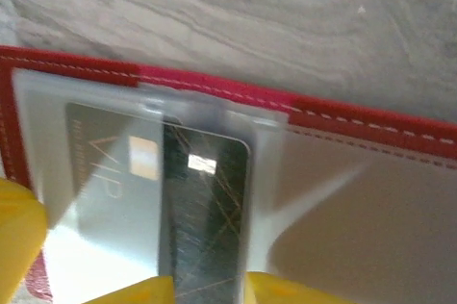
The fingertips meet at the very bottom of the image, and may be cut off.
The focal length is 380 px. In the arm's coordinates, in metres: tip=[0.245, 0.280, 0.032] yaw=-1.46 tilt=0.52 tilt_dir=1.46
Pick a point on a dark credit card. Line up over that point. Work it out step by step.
Dark credit card: at (204, 208)
Going straight down, the gripper lands at: (229, 266)
Gap right in the image ~ -0.007 m
Gap up in the image ~ 0.017 m
Image right, in the arm's axes = (cos(yaw), sin(yaw)) = (cos(-1.46), sin(-1.46)) = (0.111, -0.994)
Image up, in the arm's axes = (-sin(yaw), cos(yaw)) = (0.994, 0.111)
Move = gap right * image right + gap up * image up = -0.007 * (0.111, -0.994) + 0.017 * (0.994, 0.111) = (0.016, 0.009) m
New position = tip + move = (0.245, 0.280) + (0.016, 0.009) = (0.261, 0.289) m
Length of the move = sqrt(0.016**2 + 0.009**2) = 0.018 m
Lined up before moving (within 0.02 m)? 0.018 < 0.02, so yes
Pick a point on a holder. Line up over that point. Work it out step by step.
Holder: at (377, 120)
Going straight down, the gripper lands at: (229, 266)
Gap right in the image ~ 0.032 m
Gap up in the image ~ 0.044 m
Image right, in the arm's axes = (cos(yaw), sin(yaw)) = (cos(-1.46), sin(-1.46)) = (0.111, -0.994)
Image up, in the arm's axes = (-sin(yaw), cos(yaw)) = (0.994, 0.111)
Move = gap right * image right + gap up * image up = 0.032 * (0.111, -0.994) + 0.044 * (0.994, 0.111) = (0.047, -0.027) m
New position = tip + move = (0.245, 0.280) + (0.047, -0.027) = (0.292, 0.253) m
Length of the move = sqrt(0.047**2 + (-0.027)**2) = 0.054 m
Lined up before moving (within 0.02 m)? 0.054 >= 0.02, so no
